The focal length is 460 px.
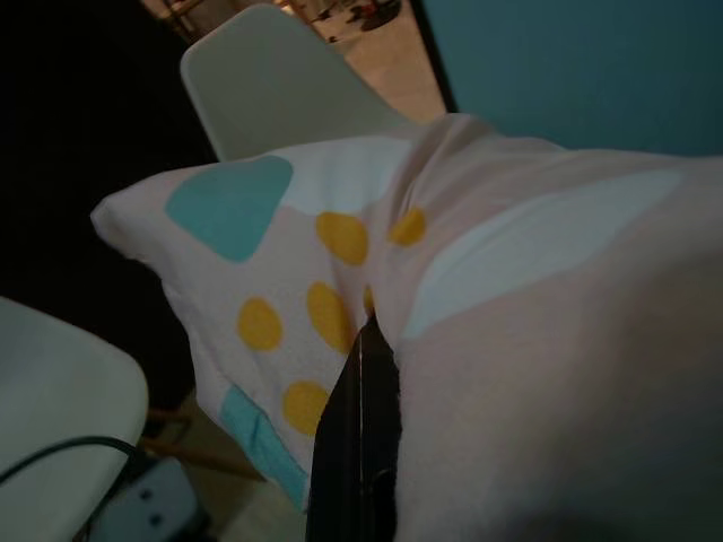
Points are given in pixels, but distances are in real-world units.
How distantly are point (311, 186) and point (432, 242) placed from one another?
0.052m

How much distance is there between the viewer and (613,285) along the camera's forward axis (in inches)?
2.64

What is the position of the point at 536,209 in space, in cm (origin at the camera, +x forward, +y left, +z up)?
(7.9, -3.0, 1.0)

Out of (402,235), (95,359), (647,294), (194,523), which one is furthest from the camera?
(95,359)

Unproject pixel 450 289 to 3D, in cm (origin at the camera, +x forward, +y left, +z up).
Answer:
(7.5, -1.4, -0.4)

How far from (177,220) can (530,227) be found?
112 mm

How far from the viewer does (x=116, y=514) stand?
0.255 meters

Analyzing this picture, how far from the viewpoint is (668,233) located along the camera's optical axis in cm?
6.9

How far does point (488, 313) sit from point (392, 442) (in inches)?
0.95

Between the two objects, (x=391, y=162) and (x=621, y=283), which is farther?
(x=391, y=162)

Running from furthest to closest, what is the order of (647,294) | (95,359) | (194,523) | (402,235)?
1. (95,359)
2. (194,523)
3. (402,235)
4. (647,294)

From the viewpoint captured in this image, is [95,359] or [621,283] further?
[95,359]

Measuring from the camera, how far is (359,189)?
125 millimetres

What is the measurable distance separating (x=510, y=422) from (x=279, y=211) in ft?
0.298

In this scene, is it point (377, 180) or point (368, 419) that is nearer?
point (368, 419)

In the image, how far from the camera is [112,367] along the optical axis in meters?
0.808

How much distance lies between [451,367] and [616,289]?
0.087 feet

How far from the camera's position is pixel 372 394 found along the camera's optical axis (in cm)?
7.5

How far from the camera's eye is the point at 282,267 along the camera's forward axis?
0.124 m

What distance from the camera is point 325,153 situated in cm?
14.0

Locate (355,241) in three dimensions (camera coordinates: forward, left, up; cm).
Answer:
(11.8, 0.2, 0.6)

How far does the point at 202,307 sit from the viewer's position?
13.7cm
